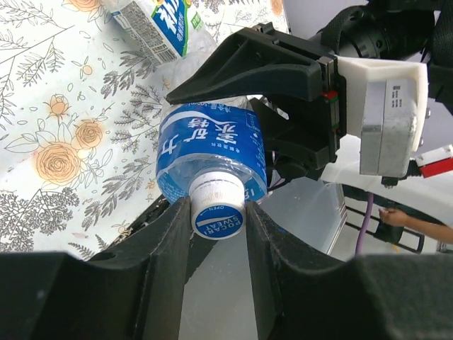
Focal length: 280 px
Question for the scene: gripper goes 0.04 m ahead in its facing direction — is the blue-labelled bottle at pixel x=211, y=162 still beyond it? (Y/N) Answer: N
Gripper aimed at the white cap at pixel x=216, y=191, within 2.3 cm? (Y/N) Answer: Y
